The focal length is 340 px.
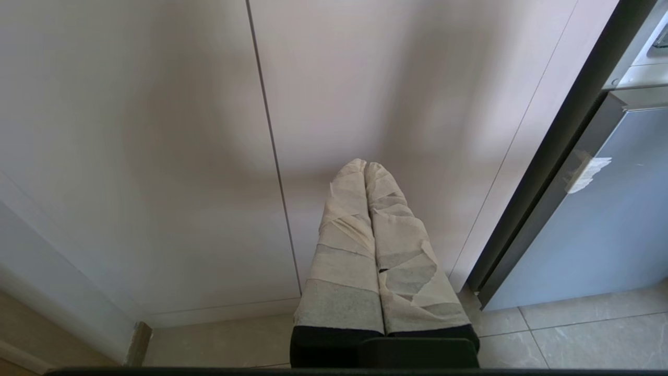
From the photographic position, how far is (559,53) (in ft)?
1.77

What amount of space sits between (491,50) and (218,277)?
77.4cm

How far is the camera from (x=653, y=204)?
0.74m

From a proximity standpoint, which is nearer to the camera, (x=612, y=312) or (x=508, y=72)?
(x=508, y=72)

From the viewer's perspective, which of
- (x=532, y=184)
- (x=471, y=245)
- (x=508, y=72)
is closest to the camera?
(x=508, y=72)

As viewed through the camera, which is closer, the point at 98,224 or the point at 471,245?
the point at 98,224

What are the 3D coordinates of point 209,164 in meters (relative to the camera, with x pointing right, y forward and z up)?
(-0.213, 0.603, 0.045)

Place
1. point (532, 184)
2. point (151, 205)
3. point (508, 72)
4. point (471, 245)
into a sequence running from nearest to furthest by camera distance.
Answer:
point (508, 72), point (151, 205), point (532, 184), point (471, 245)

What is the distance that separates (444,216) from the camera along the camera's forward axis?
822 millimetres

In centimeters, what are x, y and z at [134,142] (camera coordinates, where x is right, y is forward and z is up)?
(-31.1, 54.6, 7.5)

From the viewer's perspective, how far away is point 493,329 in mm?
1083

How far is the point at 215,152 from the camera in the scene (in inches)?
23.08

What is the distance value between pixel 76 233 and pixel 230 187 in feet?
1.04

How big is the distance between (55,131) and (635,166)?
99.4 centimetres

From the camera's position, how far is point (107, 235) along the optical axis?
2.265ft

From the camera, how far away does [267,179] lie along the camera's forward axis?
25.63 inches

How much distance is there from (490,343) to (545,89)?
817mm

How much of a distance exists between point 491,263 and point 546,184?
33.3cm

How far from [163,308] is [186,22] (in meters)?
0.80

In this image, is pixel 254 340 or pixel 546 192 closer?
pixel 546 192

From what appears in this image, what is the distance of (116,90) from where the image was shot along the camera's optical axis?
481 millimetres

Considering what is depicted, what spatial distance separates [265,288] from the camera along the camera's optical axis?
3.163 feet

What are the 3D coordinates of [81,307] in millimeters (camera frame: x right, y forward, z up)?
(-550, 759, -261)
